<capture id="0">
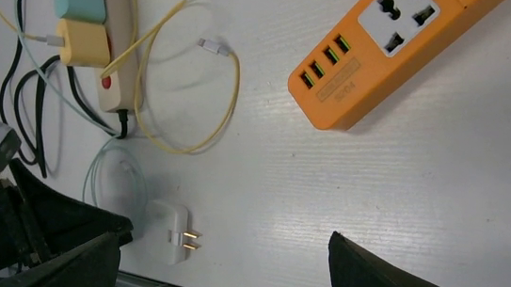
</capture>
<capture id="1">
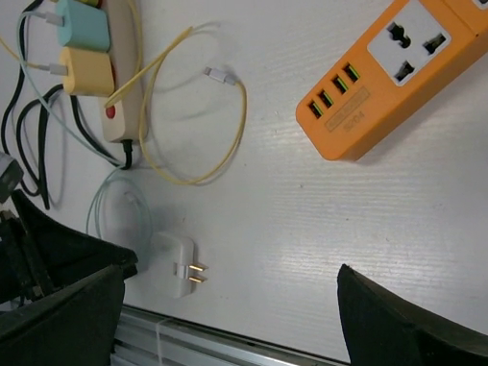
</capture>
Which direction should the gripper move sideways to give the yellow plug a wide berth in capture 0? right
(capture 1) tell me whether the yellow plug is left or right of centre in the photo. left
